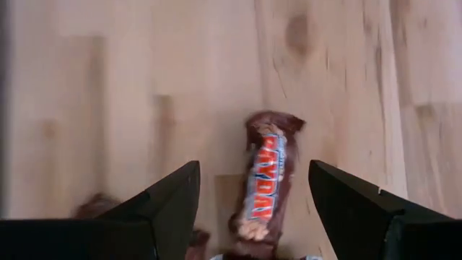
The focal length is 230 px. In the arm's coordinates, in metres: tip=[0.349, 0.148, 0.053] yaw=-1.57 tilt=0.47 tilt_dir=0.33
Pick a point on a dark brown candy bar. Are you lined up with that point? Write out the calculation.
Dark brown candy bar: at (266, 183)
Spot straight below the gripper: (262, 164)
Gap right in the image ~ 0.003 m
Gap up in the image ~ -0.011 m
Image right, in the arm's axes = (cos(yaw), sin(yaw)) = (cos(-1.57), sin(-1.57)) = (0.001, -1.000)
Image up, in the arm's axes = (-sin(yaw), cos(yaw)) = (1.000, 0.001)
Move = gap right * image right + gap up * image up = 0.003 * (0.001, -1.000) + (-0.011) * (1.000, 0.001) = (-0.011, -0.003) m
New position = tip + move = (0.349, 0.148) + (-0.011, -0.003) = (0.338, 0.145) m
Distance to move = sqrt((-0.011)**2 + (-0.003)**2) = 0.011 m
Lined up (within 0.02 m)? 0.011 < 0.02, so yes
